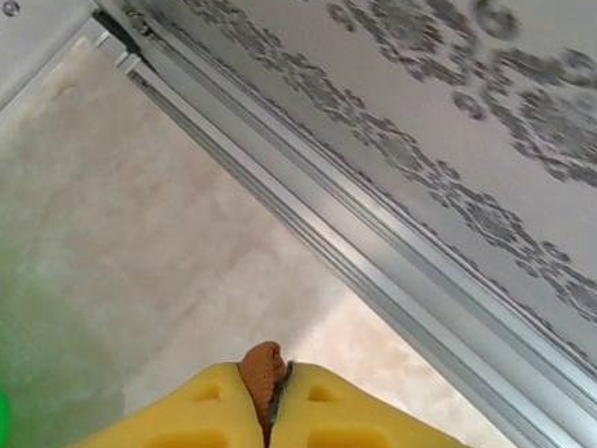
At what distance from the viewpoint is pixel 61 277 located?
399mm

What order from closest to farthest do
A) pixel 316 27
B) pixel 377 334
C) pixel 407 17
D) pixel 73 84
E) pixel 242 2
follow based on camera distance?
1. pixel 407 17
2. pixel 316 27
3. pixel 242 2
4. pixel 377 334
5. pixel 73 84

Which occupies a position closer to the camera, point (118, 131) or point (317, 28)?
point (317, 28)

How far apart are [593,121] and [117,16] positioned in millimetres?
417

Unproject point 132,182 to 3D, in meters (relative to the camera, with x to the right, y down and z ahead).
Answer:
(-0.125, -0.031, 0.405)

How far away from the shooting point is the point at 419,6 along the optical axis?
162mm

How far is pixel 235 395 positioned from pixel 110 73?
0.403m

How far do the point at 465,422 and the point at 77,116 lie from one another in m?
0.354

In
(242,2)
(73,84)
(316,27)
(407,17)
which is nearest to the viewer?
(407,17)

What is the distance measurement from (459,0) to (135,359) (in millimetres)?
318

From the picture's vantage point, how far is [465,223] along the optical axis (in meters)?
0.321

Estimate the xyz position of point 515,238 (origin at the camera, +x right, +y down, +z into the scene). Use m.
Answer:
(0.107, 0.007, 0.278)

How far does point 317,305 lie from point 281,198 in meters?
0.080

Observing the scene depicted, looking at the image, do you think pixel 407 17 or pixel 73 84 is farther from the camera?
pixel 73 84

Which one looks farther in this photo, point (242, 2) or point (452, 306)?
point (452, 306)

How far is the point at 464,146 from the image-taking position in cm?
22.9

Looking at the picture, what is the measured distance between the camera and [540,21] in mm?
129

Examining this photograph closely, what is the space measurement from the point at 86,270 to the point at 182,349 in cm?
9.5

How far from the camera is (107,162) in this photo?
0.412 metres

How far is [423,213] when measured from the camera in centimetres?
37.4

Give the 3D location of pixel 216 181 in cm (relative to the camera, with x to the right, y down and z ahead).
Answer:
(-6.0, -3.1, 39.4)

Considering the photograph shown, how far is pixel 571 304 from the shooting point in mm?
297

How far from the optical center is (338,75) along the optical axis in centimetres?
26.9
